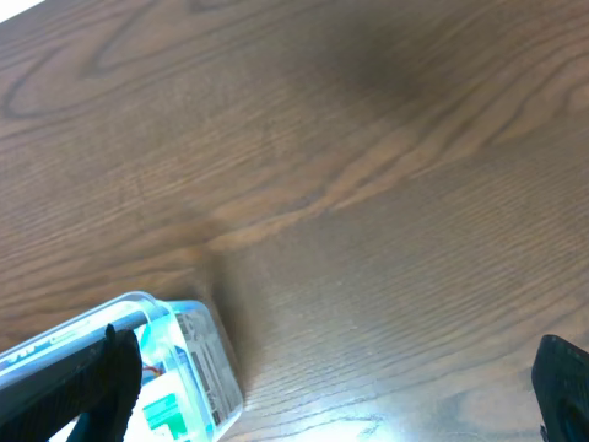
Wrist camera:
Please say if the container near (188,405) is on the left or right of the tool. Left.
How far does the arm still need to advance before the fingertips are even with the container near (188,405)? 13.6 centimeters.
